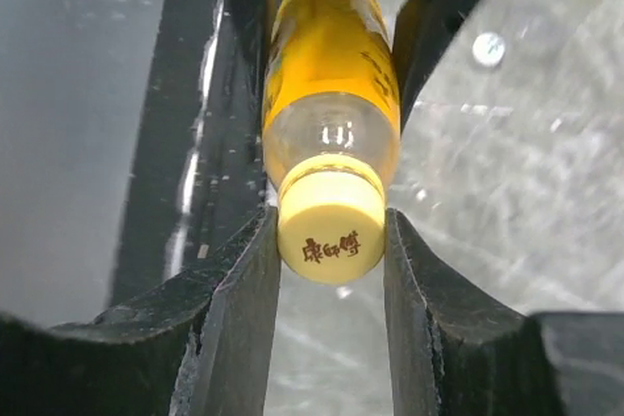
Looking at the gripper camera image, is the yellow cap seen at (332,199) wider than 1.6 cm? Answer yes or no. Yes
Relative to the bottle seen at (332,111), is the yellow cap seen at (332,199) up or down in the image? Down
